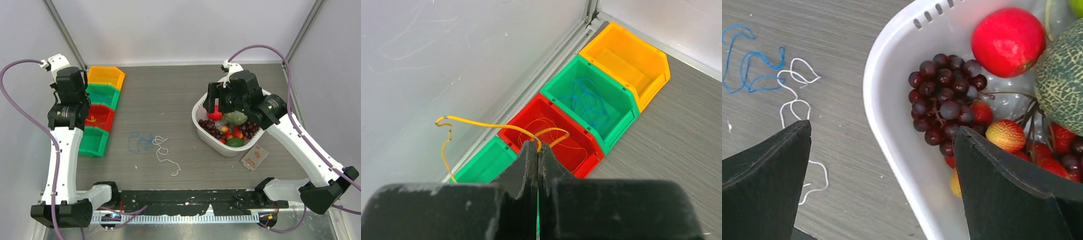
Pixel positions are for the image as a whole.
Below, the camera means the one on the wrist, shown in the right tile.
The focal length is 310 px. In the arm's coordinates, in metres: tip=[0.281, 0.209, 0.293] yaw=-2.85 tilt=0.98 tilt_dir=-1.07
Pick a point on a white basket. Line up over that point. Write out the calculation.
White basket: pixel (901, 38)
Going straight down, the gripper lands at: (937, 124)
Offset right in the image ≈ -0.022 m
Offset up in the image ≈ 0.080 m
Image right, in the arm's axes = (cos(yaw), sin(yaw)) = (cos(-2.85), sin(-2.85)) = (-0.958, -0.287)
Image up, in the arm's axes = (-sin(yaw), cos(yaw)) = (0.287, -0.958)
Move = offset right × image right + offset up × image up = -0.022 × (-0.958, -0.287) + 0.080 × (0.287, -0.958) = (0.044, -0.070) m
Target = tip + move = (0.281, 0.209) + (0.044, -0.070) = (0.325, 0.139) m
Length of the move = √(0.044² + (-0.070)²) = 0.083 m
Lined up before the move (within 0.02 m)? 0.083 ≥ 0.02, so no
